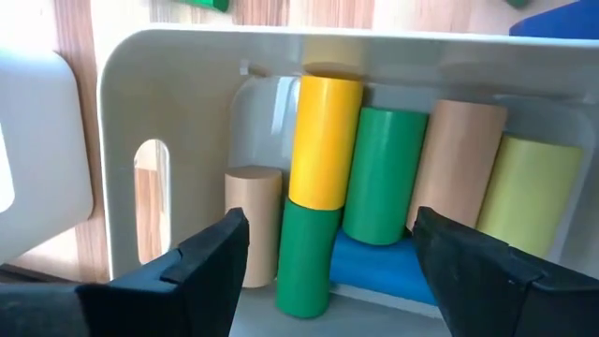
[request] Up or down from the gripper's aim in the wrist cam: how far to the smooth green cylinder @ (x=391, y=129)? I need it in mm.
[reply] Up: 28 mm.
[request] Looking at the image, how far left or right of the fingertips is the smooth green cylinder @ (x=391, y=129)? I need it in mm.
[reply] Right: 28 mm.
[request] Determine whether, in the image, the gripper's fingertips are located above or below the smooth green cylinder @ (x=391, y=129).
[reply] Below.
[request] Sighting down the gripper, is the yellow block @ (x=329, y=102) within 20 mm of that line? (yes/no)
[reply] No.
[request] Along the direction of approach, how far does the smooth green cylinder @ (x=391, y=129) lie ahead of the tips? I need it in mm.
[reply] Approx. 31 mm.
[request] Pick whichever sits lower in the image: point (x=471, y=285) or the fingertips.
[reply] Point (x=471, y=285).
